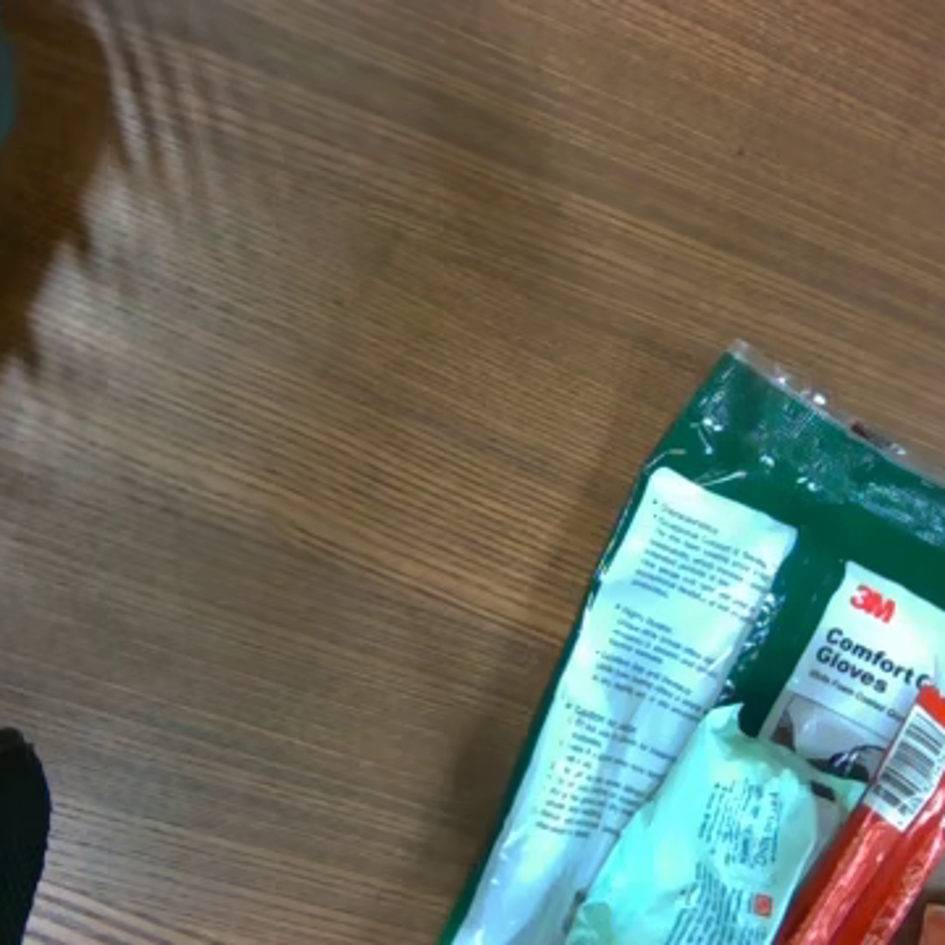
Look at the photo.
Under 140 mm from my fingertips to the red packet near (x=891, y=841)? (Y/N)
N

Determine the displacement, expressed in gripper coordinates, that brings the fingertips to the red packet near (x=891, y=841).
102 mm right, 124 mm down, 97 mm forward

